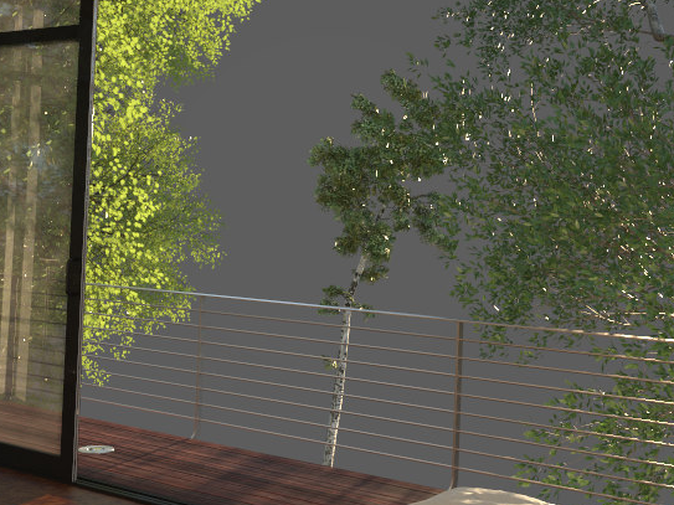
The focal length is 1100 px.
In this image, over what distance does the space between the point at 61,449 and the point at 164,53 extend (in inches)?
425

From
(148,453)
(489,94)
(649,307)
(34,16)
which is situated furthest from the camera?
(489,94)

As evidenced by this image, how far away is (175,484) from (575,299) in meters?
6.55

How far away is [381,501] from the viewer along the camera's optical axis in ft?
15.7

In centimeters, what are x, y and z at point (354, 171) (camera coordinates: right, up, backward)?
(38, 172, -2336)

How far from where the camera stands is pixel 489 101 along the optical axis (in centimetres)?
1114

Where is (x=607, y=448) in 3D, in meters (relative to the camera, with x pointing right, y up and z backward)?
(2.13, -1.55, -8.60)

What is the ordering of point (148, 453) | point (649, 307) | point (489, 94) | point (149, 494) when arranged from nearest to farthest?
1. point (149, 494)
2. point (148, 453)
3. point (649, 307)
4. point (489, 94)

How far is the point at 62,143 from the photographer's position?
5.11 meters

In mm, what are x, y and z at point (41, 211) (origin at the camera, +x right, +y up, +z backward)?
(-1347, 195, -5200)

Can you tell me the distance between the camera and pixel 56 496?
485 cm

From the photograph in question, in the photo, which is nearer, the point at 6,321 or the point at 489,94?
the point at 6,321

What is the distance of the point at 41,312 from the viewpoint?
5.20 metres

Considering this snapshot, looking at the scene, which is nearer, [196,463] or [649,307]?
[196,463]

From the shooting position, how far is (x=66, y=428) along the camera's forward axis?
5072 mm

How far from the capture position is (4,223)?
5.38 meters

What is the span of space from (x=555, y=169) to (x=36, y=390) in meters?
4.81

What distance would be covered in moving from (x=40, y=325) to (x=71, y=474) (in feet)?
2.25

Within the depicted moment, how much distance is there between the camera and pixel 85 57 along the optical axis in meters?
5.00

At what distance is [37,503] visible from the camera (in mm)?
4744

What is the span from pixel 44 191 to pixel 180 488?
58.4 inches

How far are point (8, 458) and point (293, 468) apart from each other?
1.31 m
